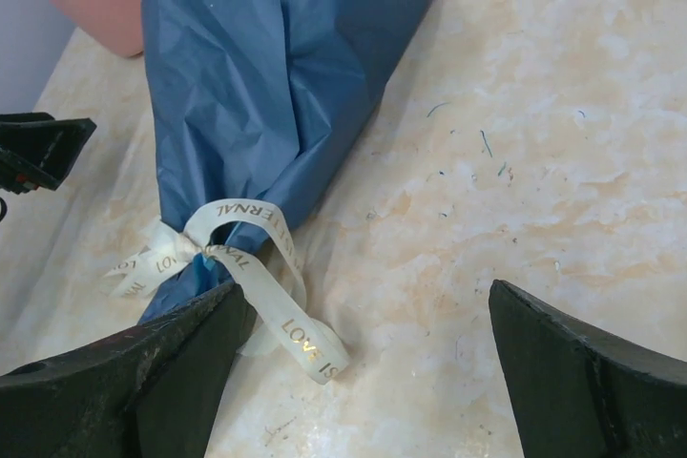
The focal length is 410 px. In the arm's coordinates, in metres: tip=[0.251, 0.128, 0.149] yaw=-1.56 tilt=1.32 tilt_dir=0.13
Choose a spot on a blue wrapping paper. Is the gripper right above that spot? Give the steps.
Blue wrapping paper: at (271, 69)
Going straight down, the gripper lands at: (458, 344)
Offset right in the image ≈ -0.083 m
Offset up in the image ≈ 0.166 m
Image right, in the arm's axes = (cos(yaw), sin(yaw)) = (cos(-1.56), sin(-1.56)) = (0.011, -1.000)
Image up, in the arm's axes = (-sin(yaw), cos(yaw)) = (1.000, 0.011)
Move = offset right × image right + offset up × image up = -0.083 × (0.011, -1.000) + 0.166 × (1.000, 0.011) = (0.165, 0.085) m
Target = tip + move = (0.251, 0.128) + (0.165, 0.085) = (0.416, 0.213) m
Length of the move = √(0.165² + 0.085²) = 0.186 m
Lined up (within 0.02 m)? 0.186 ≥ 0.02, so no
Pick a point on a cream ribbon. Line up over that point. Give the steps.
Cream ribbon: at (304, 336)
Going straight down, the gripper lands at: (458, 344)
Offset right in the image ≈ -0.091 m
Offset up in the image ≈ 0.005 m
Image right, in the arm's axes = (cos(yaw), sin(yaw)) = (cos(-1.56), sin(-1.56)) = (0.011, -1.000)
Image up, in the arm's axes = (-sin(yaw), cos(yaw)) = (1.000, 0.011)
Move = offset right × image right + offset up × image up = -0.091 × (0.011, -1.000) + 0.005 × (1.000, 0.011) = (0.004, 0.091) m
Target = tip + move = (0.251, 0.128) + (0.004, 0.091) = (0.255, 0.219) m
Length of the move = √(0.004² + 0.091²) = 0.091 m
Lined up to begin with (within 0.02 m)? 0.091 ≥ 0.02, so no
